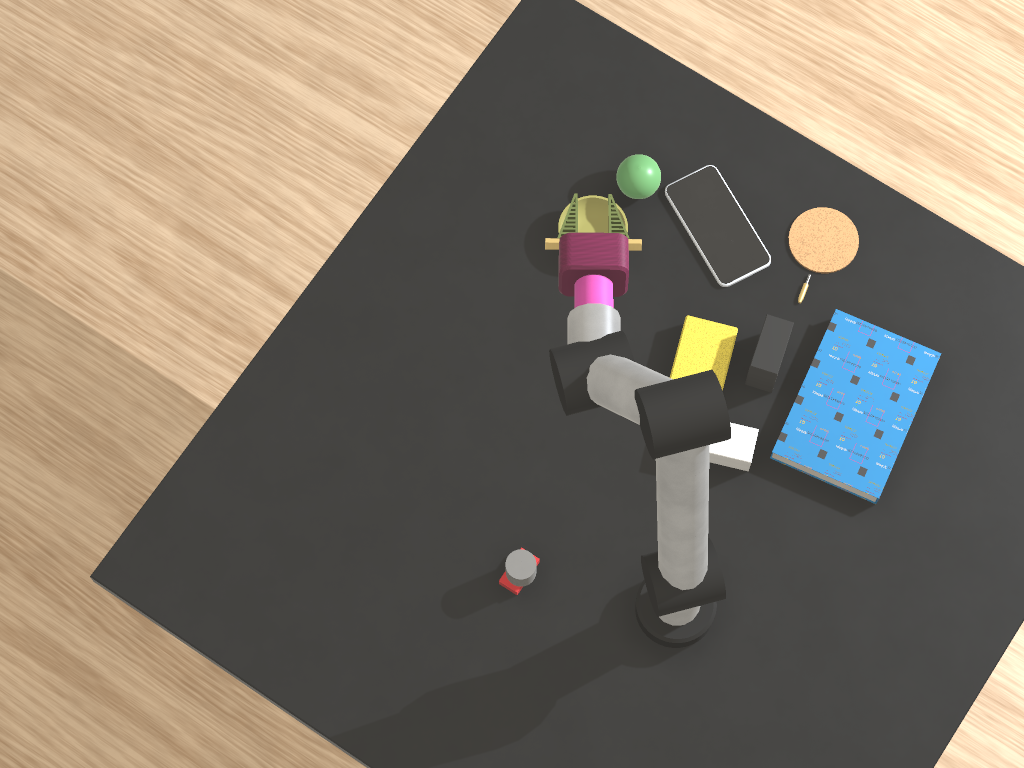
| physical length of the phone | 0.16 m |
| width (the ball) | 0.05 m |
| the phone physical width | 0.07 m |
